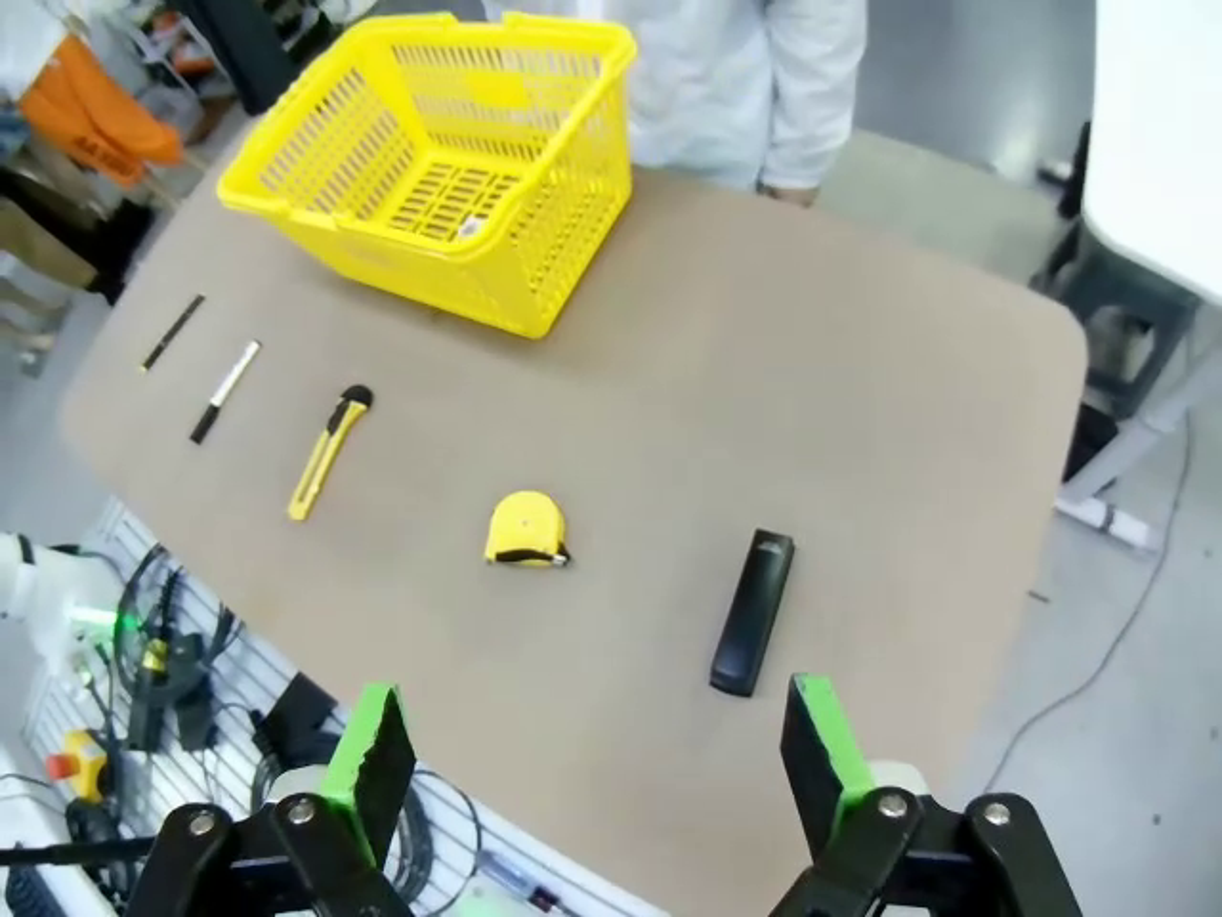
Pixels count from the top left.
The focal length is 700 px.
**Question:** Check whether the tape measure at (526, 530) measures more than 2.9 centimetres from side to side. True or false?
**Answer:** true

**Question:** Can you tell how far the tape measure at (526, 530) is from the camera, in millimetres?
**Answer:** ~542 millimetres

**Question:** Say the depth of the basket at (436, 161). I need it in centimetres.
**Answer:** ~73.9 centimetres

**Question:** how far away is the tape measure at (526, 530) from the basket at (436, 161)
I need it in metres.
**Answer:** ~0.475 metres

